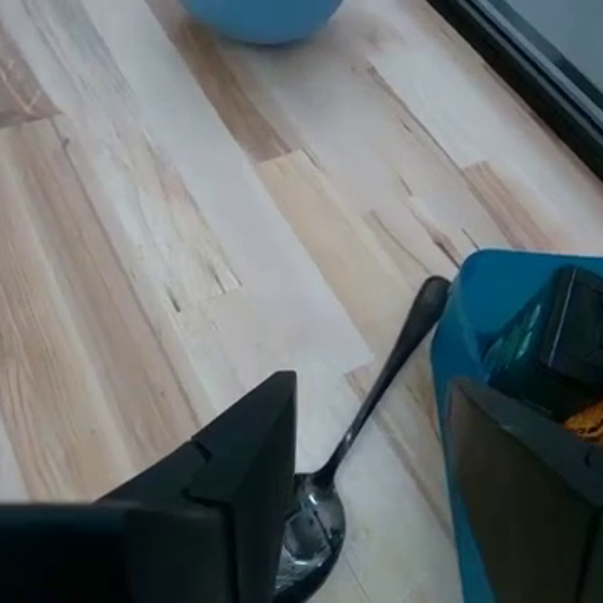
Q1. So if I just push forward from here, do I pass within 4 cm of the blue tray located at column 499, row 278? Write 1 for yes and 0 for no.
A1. 0

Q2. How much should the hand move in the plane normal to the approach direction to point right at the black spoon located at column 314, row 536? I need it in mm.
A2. It's 15 mm to the left and 114 mm down in the gripper's frame.

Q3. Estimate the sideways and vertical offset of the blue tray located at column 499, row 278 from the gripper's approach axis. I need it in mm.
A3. The in-plane displacement from the gripper axis to the blue tray located at column 499, row 278 amounts to 76 mm to the right and 26 mm down.

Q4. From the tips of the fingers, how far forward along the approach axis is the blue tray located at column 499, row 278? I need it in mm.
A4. 159 mm more.

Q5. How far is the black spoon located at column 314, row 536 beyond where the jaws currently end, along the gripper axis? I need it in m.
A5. Looks like 0.082 m.

